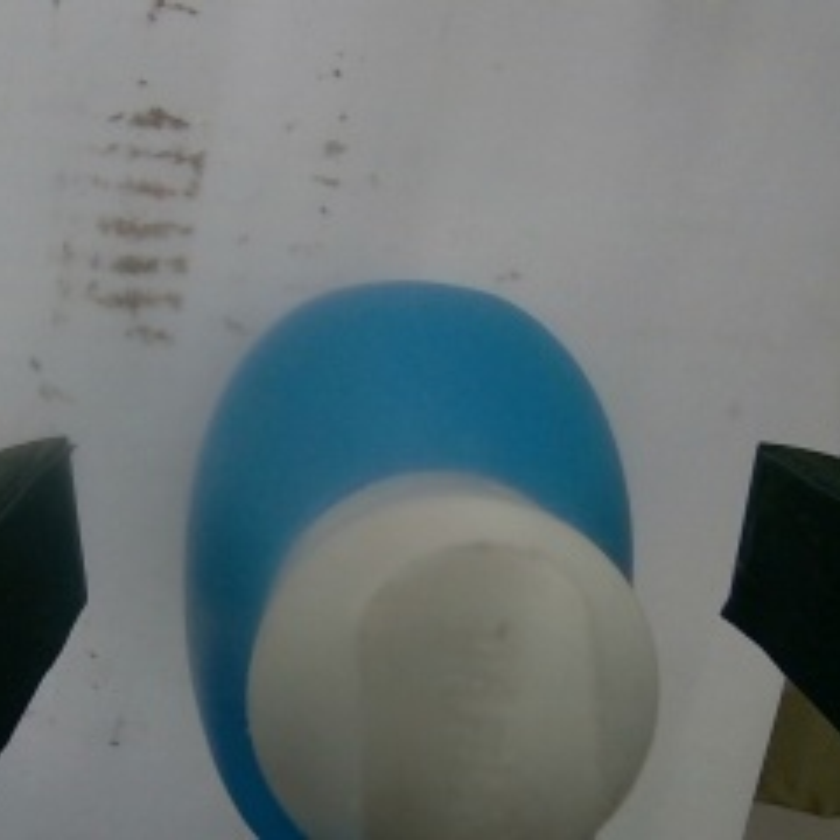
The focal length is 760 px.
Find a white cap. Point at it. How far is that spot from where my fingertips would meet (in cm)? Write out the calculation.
Where the fingertips would meet: pixel (395, 471), depth ≈ 11.4 cm
White cap: pixel (456, 673), depth ≈ 4.9 cm
Ahead = object depth - fingertip depth = 4.9 - 11.4 = -6.5 cm
Right of the fingertips ≈ -0.1 cm
Down from the fingertips ≈ 0.9 cm
Distance = √(ahead² + right² + down²) = √((-6.5)² + (-0.1)² + 0.9²) = 6.6 cm
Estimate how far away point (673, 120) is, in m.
0.24
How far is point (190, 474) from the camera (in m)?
0.25
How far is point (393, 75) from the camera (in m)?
0.23
